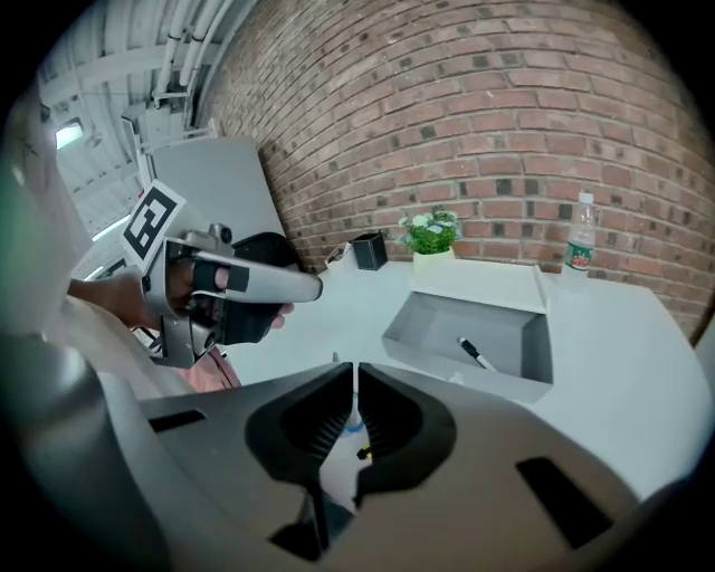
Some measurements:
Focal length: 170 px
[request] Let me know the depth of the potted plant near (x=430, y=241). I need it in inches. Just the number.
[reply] 16.4
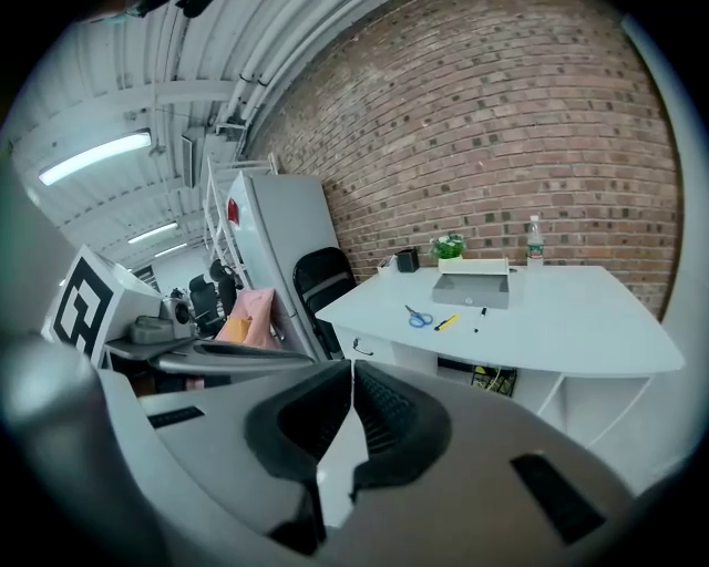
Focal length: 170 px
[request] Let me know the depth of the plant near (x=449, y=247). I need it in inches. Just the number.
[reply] 27.5
